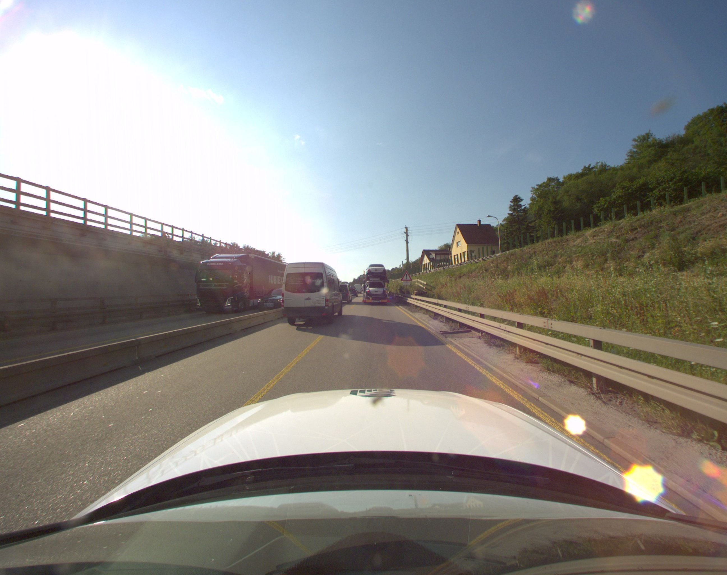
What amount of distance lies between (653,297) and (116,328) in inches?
699

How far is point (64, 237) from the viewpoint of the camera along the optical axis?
1358 cm

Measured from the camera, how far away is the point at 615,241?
46.7 ft

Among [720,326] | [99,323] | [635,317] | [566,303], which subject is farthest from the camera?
[99,323]

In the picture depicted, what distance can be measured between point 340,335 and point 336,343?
141cm

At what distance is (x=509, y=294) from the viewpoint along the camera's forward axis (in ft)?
39.5

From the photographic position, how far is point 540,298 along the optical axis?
966 centimetres

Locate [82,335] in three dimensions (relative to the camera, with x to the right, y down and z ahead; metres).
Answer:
(-9.89, 1.70, 9.40)

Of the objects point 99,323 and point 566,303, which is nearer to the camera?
point 566,303

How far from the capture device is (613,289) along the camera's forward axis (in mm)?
7777

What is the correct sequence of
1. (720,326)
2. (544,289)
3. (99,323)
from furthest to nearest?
(99,323) > (544,289) > (720,326)

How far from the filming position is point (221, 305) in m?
17.1

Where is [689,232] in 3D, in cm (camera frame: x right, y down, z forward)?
(1308, -214, 1110)

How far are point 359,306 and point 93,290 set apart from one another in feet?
55.2

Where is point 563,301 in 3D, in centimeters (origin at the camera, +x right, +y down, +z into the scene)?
(643, 52, 898)

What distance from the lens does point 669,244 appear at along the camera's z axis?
1063cm

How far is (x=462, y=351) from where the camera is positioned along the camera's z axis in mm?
6497

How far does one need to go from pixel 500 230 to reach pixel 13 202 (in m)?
72.4

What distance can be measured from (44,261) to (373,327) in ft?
55.4

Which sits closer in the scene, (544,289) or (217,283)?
(544,289)

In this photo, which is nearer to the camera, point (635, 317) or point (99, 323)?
point (635, 317)

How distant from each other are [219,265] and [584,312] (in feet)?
60.6

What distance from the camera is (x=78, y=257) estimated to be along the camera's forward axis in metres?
15.1
